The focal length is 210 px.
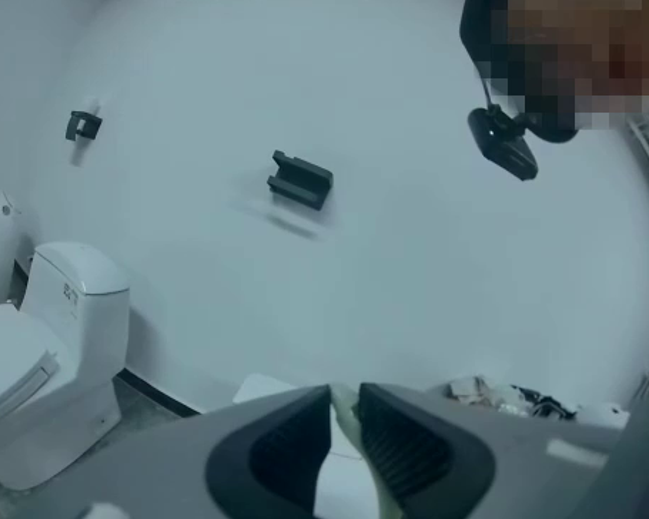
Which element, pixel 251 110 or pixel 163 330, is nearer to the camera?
pixel 251 110

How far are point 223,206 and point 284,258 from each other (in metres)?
0.27

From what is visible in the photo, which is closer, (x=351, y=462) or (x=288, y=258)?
(x=351, y=462)

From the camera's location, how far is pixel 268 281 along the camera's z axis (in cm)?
68.1

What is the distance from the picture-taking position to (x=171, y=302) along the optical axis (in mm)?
710

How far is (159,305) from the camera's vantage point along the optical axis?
71.5cm

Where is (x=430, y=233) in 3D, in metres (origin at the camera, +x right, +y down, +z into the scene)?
(0.335, -0.089, 0.639)

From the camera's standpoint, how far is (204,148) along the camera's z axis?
666mm

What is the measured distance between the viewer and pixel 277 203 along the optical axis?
665 mm

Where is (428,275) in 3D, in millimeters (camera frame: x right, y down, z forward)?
(338, 50, 648)

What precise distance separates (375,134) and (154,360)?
121.0cm

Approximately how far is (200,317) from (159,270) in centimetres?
24.1

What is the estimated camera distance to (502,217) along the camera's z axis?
61.5cm

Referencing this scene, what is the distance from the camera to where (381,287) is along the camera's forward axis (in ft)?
2.17

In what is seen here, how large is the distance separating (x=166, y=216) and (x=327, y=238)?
23.21 inches

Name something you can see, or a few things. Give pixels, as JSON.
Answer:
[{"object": "handle", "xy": [344, 418]}]

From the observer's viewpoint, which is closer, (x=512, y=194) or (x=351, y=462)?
(x=351, y=462)

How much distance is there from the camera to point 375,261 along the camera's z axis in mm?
657
